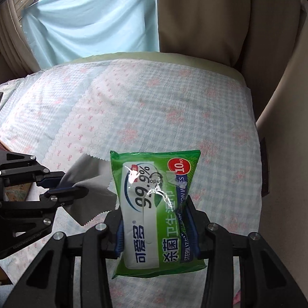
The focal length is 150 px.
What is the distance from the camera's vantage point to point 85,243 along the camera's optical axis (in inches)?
2.40

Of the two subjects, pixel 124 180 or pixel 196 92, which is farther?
pixel 196 92

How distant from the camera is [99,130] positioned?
13.61 inches

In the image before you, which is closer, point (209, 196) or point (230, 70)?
point (209, 196)

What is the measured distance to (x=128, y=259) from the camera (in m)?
0.075

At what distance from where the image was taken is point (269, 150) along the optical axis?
1.457 feet

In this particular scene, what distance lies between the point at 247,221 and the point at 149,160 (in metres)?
0.232

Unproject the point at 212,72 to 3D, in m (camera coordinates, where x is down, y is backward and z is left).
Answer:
(-0.291, -0.432, -0.205)

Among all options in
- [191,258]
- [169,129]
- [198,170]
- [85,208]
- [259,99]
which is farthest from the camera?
[259,99]

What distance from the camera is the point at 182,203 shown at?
0.305 feet

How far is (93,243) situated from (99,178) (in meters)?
0.104

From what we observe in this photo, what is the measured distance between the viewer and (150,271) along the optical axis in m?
0.076

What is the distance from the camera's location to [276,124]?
41.2cm

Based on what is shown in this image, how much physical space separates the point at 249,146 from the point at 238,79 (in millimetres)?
316

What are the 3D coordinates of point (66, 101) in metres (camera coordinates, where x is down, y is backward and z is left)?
(-0.191, -0.430, 0.310)

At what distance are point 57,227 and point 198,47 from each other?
2.518ft

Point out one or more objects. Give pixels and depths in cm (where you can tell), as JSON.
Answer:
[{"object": "cardboard box", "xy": [16, 192]}, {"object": "green wipes pack", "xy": [155, 204], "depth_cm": 9.0}]

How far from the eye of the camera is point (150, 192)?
9.4cm
